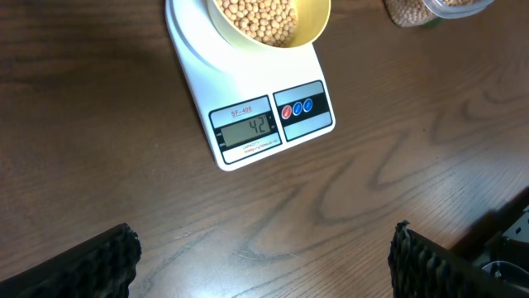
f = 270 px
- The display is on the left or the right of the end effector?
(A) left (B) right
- A
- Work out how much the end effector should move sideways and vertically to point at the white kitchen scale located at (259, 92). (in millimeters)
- left by 7 mm, up by 1 mm
